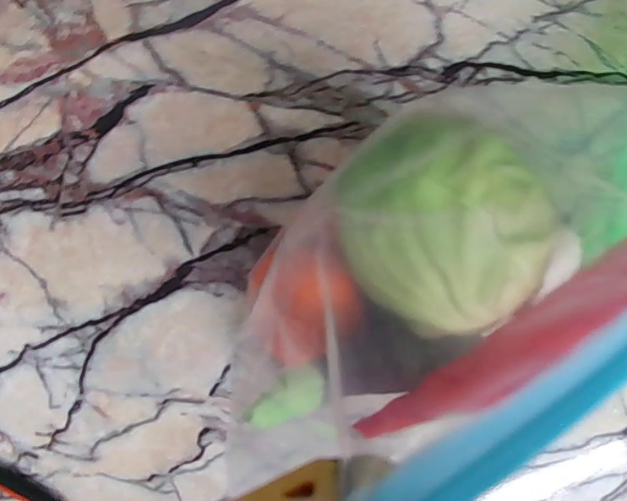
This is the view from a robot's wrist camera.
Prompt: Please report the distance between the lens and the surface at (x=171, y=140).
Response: 0.358 m

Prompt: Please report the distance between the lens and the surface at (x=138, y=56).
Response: 0.360 m

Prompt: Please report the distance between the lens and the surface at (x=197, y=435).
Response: 0.346 m

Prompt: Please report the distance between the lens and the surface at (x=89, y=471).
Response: 0.337 m

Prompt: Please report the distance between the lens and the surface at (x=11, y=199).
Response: 0.345 m

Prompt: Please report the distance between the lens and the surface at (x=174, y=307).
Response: 0.351 m

